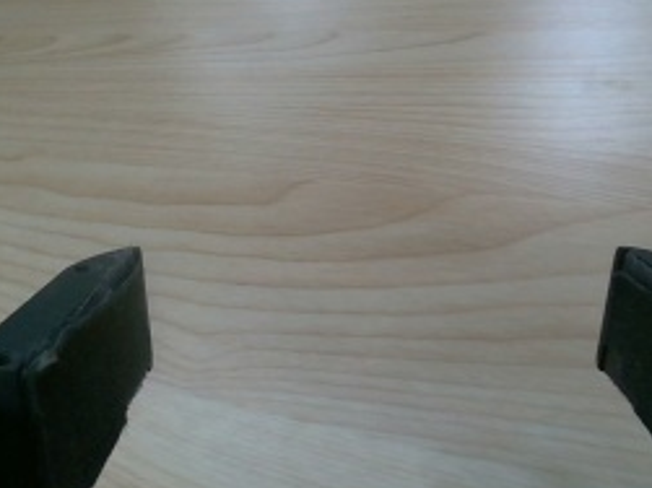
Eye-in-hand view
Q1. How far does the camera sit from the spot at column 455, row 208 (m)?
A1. About 0.182 meters.

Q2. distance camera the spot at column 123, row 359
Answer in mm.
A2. About 85 millimeters.

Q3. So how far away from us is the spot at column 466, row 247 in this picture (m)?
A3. I'd say 0.172 meters.

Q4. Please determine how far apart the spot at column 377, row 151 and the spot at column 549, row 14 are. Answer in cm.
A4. Around 10.7 centimeters, point to point.

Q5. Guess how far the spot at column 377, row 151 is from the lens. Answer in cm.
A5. Maybe 20.7 centimeters.

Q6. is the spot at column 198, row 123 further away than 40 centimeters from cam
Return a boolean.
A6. false

